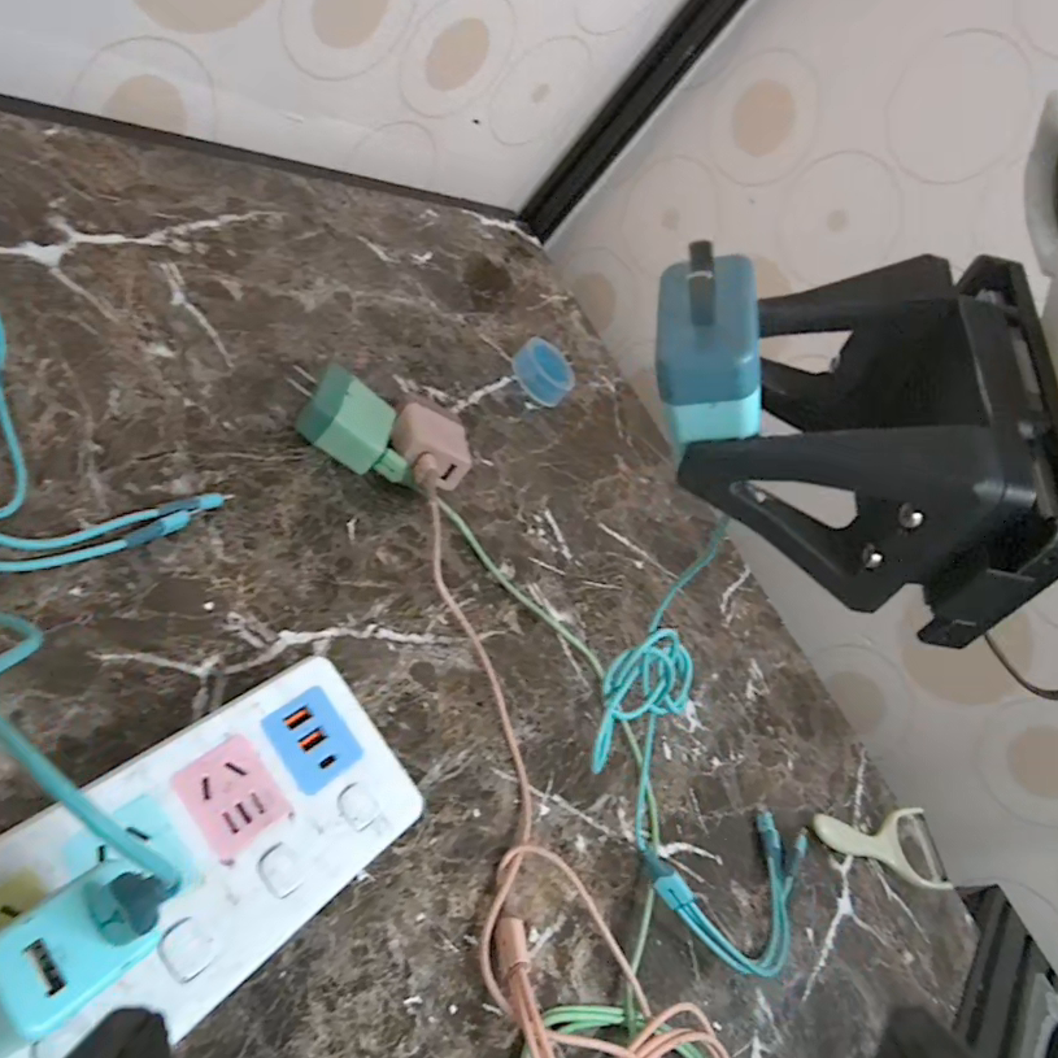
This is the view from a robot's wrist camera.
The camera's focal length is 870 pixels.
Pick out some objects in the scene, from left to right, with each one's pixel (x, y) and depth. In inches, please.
green power adapter: [343, 418]; 18.5 in
blue bottle cap: [545, 375]; 26.1 in

